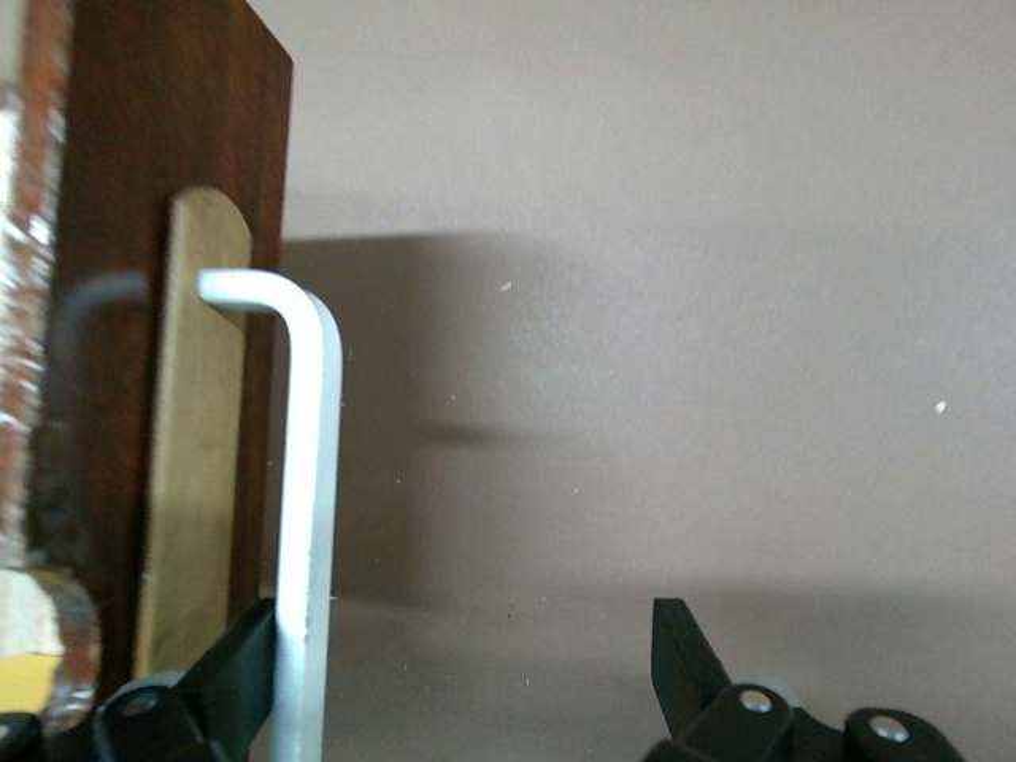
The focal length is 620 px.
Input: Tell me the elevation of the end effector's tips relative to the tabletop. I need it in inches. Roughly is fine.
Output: 4 inches
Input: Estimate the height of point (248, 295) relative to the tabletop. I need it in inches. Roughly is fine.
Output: 6 inches
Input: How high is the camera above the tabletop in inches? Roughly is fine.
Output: 11 inches
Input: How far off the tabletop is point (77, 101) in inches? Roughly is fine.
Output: 7 inches
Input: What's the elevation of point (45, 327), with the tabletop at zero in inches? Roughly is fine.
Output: 7 inches
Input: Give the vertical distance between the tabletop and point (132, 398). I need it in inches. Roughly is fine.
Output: 6 inches
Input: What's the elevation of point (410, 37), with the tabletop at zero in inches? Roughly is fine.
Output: 0 inches
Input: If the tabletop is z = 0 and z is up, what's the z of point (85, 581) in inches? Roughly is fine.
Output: 7 inches
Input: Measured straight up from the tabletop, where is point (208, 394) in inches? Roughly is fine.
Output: 5 inches
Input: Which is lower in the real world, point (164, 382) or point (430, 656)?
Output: point (430, 656)
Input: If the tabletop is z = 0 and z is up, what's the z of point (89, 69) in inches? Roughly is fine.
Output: 7 inches
